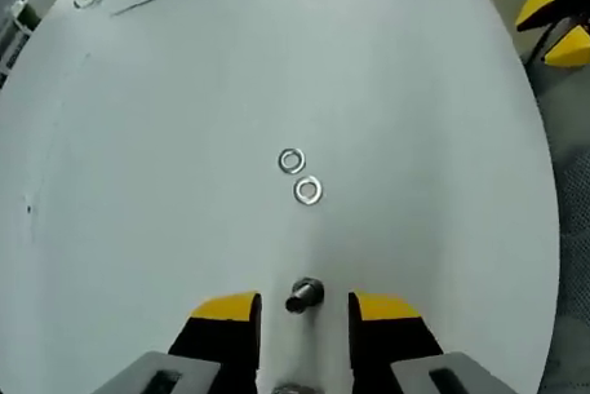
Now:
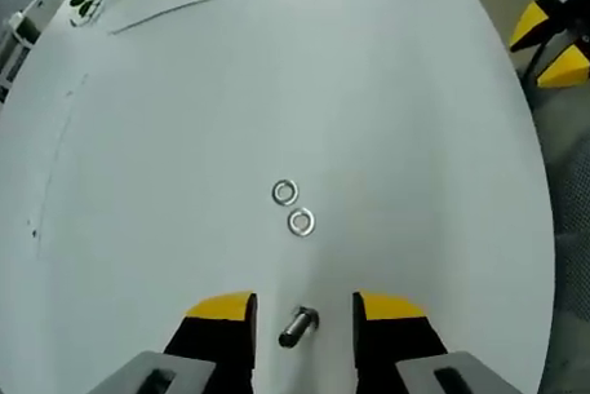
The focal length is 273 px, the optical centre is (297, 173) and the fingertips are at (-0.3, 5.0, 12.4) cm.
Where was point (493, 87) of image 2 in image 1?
[498, 76]
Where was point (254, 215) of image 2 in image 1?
[259, 192]
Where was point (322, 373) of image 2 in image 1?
[323, 355]
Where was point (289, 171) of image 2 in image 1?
[296, 140]
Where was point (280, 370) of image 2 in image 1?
[281, 349]
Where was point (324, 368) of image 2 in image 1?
[325, 350]
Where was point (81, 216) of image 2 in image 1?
[79, 198]
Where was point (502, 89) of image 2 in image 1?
[507, 78]
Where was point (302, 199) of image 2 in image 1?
[309, 167]
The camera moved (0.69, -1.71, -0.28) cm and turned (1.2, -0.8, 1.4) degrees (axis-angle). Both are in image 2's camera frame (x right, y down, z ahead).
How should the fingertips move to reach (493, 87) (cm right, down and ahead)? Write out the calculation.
Same point in image 1: (498, 76)
Lens distortion: too large to triangulate
Estimated depth ≈ 20.1 cm
Right of the camera ≈ 18.7 cm
Down from the camera ≈ -8.2 cm
From the fingertips = (right, down, depth) − fingertips = (18.7, -8.2, 20.1) − (-0.3, 5.0, 12.4) = (19.0, -13.2, 7.7) cm
Between the fingers? no
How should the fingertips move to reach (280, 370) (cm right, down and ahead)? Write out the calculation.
Same point in image 1: (281, 349)
Lens distortion: too large to triangulate
Estimated depth ≈ 16.1 cm
Right of the camera ≈ -1.2 cm
Down from the camera ≈ 14.3 cm
From the fingertips = (right, down, depth) − fingertips = (-1.2, 14.3, 16.1) − (-0.3, 5.0, 12.4) = (-0.9, 9.3, 3.7) cm
Between the fingers? no
